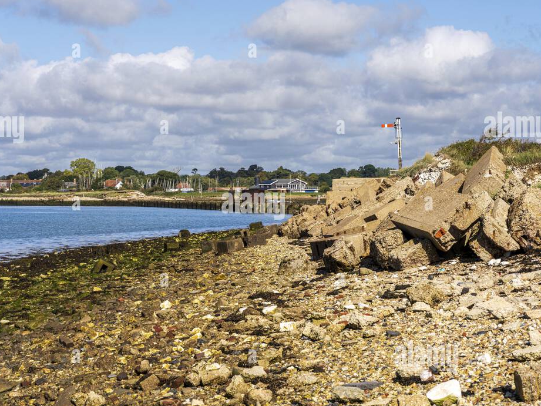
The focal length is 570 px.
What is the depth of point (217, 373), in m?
6.82
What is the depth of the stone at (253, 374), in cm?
694.5
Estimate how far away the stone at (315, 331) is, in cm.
820.3
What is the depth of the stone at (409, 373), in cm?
616.4
